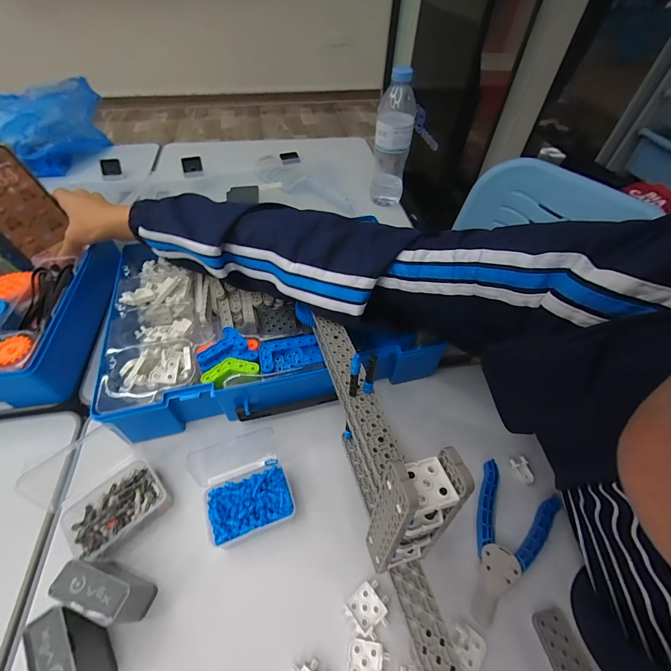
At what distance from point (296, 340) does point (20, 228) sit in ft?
1.32

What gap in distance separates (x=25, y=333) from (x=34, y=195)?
214 millimetres

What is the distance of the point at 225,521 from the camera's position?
0.28m

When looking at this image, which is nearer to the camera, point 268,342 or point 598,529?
point 598,529

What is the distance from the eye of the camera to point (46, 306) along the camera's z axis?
382 mm

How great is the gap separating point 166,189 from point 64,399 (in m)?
0.45

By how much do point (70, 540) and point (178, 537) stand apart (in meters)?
0.08

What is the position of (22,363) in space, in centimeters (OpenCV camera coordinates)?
(-31.1, 2.8, 32.8)

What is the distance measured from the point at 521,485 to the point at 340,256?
0.29 meters

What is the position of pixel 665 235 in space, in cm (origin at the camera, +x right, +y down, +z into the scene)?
(17.7, -5.3, 17.7)

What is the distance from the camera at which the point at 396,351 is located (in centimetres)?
35.3

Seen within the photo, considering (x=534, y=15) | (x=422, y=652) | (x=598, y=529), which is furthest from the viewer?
(x=534, y=15)

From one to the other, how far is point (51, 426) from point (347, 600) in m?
0.35

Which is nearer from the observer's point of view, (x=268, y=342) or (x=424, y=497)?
(x=424, y=497)

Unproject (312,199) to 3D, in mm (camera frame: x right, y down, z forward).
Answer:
(-45, -269, 655)

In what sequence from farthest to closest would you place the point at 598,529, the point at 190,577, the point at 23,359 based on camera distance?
the point at 23,359
the point at 190,577
the point at 598,529

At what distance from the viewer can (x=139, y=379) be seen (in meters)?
0.32

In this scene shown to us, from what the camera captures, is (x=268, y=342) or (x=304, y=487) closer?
(x=304, y=487)

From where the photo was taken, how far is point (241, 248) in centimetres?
34.8

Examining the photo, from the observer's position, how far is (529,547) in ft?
0.95

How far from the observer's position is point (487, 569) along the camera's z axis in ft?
0.92

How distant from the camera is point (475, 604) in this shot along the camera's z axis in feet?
0.88

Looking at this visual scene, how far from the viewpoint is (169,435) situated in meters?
0.35
